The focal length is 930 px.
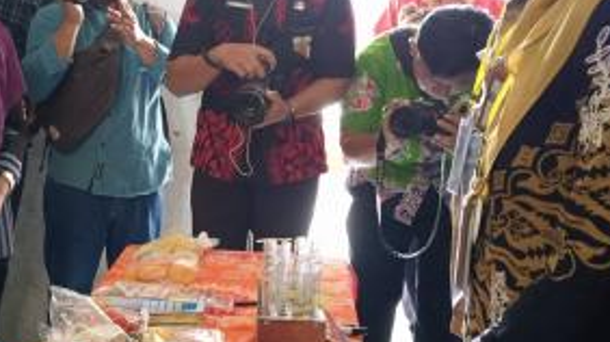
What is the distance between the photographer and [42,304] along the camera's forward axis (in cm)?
318

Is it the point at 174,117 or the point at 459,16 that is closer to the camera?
the point at 459,16

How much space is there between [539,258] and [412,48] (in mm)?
1370

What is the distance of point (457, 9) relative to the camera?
205 centimetres

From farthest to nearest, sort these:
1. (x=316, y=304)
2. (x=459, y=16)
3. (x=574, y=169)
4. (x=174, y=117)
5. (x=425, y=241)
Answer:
1. (x=174, y=117)
2. (x=425, y=241)
3. (x=459, y=16)
4. (x=316, y=304)
5. (x=574, y=169)

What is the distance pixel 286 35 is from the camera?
96.9 inches

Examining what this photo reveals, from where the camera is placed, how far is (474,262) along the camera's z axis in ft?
3.62

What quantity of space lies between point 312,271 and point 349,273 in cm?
58

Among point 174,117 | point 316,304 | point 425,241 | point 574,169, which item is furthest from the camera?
point 174,117

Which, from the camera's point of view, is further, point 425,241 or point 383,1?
point 383,1

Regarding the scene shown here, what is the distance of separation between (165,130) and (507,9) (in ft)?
5.91

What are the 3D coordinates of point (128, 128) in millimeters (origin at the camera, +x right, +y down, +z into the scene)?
(-517, -124, 2682)

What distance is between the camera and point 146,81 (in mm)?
2734

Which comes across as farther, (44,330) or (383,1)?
(383,1)

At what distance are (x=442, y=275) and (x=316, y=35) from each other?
0.71m

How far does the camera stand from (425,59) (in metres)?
2.03

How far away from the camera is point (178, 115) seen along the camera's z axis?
3101 millimetres

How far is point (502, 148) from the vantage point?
99 centimetres

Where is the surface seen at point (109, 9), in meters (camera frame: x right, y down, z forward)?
(-0.55, -0.45, 2.54)

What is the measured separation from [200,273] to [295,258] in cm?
50

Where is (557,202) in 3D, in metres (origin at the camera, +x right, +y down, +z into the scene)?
(0.24, 0.03, 0.94)

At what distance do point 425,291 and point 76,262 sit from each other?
3.33ft

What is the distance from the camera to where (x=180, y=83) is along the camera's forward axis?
8.03ft
